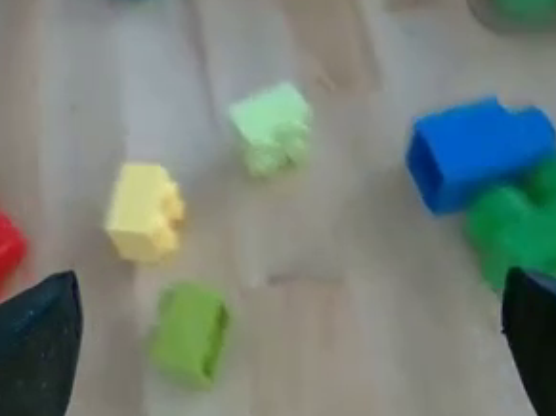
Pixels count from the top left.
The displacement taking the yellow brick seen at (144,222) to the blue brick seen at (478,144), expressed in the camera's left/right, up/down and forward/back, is 0.137 meters to the right, 0.032 meters up and 0.006 meters forward.
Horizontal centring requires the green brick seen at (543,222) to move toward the left.
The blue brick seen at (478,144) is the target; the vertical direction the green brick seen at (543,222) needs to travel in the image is up.
